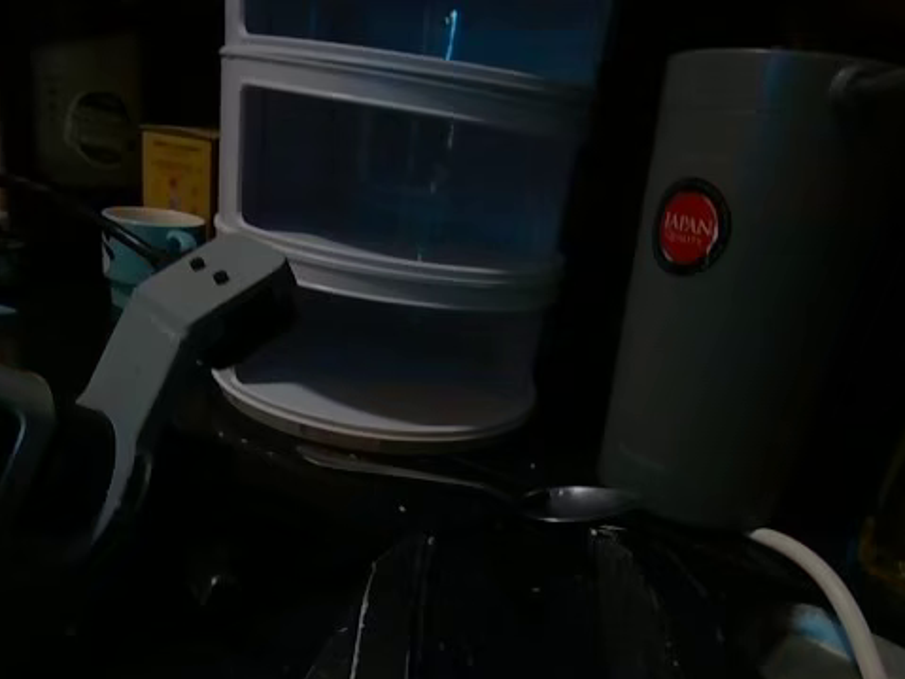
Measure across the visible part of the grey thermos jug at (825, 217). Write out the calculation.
Actual size: about 21.6 cm
Opposite edges: (778, 498), (852, 58)
Size in the image = sqrt((852 - 778)^2 + (498 - 58)^2) = 446 px
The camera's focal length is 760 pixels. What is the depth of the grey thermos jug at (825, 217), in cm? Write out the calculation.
Depth = focal length * actual size / size in the image = 760 * 21.6 / 446 = 36.8 cm
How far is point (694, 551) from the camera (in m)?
0.399
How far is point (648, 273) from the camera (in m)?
0.397
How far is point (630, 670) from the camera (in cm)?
9.0
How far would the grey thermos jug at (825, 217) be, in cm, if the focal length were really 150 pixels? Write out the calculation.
Depth = focal length * actual size / size in the image = 150 * 21.6 / 446 = 7.3 cm
